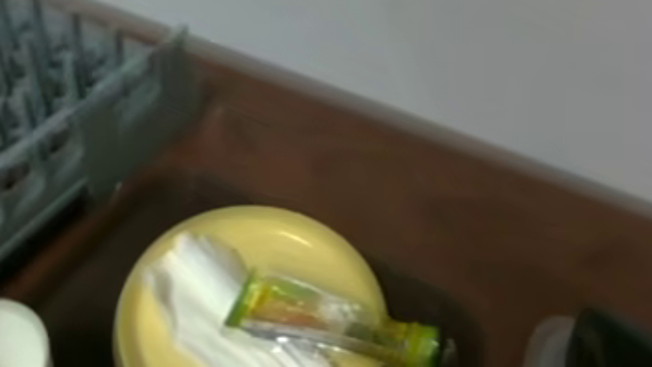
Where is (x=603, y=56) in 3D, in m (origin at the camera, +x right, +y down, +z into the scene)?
(0.220, -0.103, 0.496)

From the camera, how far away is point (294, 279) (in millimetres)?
461

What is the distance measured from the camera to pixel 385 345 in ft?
1.305

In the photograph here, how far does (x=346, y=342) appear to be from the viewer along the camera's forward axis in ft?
1.315

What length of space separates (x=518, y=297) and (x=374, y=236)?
0.386 feet

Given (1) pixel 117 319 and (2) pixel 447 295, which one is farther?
(2) pixel 447 295

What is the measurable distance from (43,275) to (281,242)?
7.20 inches

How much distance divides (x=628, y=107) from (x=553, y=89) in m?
0.059

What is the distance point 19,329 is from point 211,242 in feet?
0.530

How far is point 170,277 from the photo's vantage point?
440 mm

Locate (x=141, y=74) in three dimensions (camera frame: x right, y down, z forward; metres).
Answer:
(-0.154, -0.091, 0.481)

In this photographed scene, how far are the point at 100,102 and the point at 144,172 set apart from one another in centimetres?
9.2

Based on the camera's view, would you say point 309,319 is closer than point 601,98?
Yes

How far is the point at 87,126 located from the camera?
444 millimetres

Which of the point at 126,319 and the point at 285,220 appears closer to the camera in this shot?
the point at 126,319

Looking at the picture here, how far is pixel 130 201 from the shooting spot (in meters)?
0.497

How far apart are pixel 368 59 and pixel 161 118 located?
20.9 centimetres

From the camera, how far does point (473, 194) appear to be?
55.4 centimetres

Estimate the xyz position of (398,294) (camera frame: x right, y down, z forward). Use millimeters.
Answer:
(53, 83, 470)

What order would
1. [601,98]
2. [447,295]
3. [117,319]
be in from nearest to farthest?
[117,319], [447,295], [601,98]

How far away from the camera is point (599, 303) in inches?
19.28

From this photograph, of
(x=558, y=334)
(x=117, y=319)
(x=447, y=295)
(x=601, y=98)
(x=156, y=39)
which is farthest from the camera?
(x=156, y=39)

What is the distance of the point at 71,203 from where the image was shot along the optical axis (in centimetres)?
46.2
